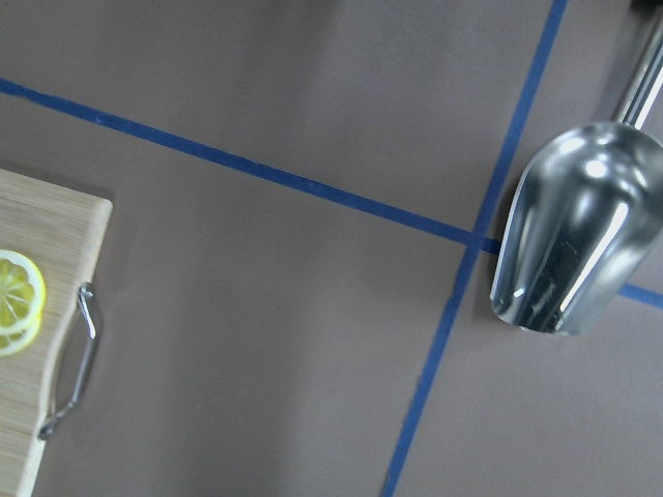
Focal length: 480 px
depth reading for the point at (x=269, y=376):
35.4 centimetres
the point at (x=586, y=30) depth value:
34.2 centimetres
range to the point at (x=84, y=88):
35.1 centimetres
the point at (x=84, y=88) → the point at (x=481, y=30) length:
29.1 centimetres
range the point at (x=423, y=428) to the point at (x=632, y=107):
25.8 centimetres
